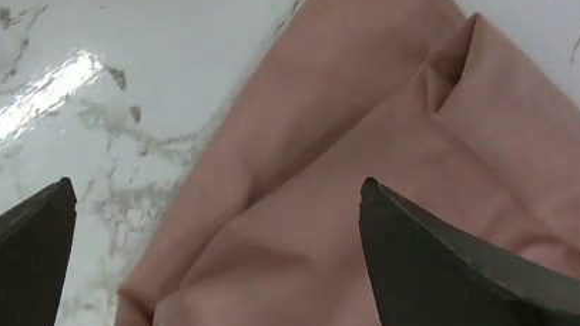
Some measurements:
Query: Check whether the pink t-shirt near 325,268 sits less than 200mm away from the jaw tips. Write 1 for yes and 0 for no.
Result: 1
